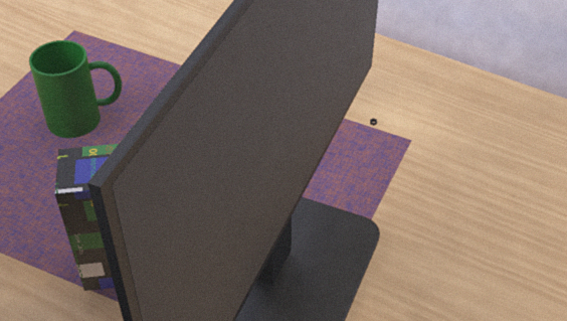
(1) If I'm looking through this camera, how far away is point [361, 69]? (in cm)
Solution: around 98.6 centimetres
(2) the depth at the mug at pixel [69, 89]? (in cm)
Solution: around 103.8 centimetres
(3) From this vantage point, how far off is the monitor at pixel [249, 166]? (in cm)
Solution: around 68.3 centimetres
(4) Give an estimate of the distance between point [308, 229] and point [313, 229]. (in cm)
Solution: around 0.6 centimetres
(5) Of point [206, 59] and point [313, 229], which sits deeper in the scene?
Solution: point [313, 229]
